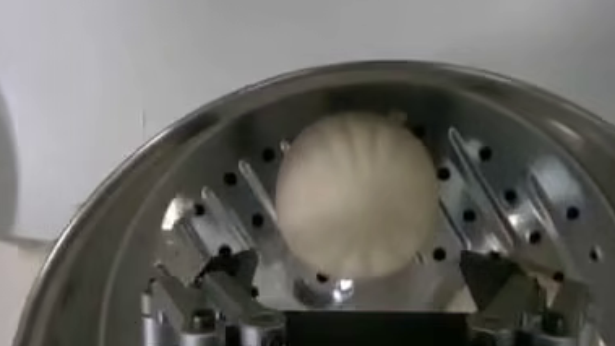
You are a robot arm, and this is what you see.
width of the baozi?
7.3cm.

